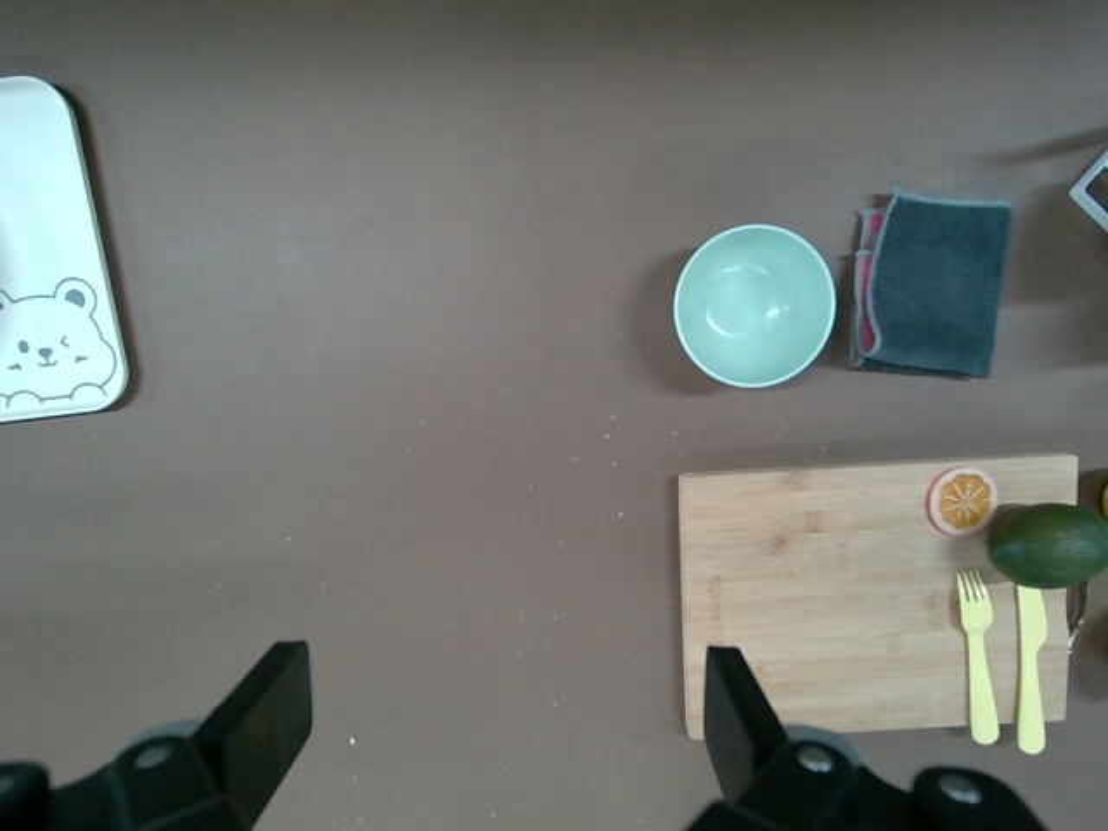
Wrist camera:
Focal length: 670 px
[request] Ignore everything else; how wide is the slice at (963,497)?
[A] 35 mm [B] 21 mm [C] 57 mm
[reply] [C] 57 mm
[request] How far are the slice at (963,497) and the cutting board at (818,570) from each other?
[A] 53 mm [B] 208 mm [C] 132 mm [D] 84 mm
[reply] [C] 132 mm
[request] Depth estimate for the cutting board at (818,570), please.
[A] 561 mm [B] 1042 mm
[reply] [A] 561 mm
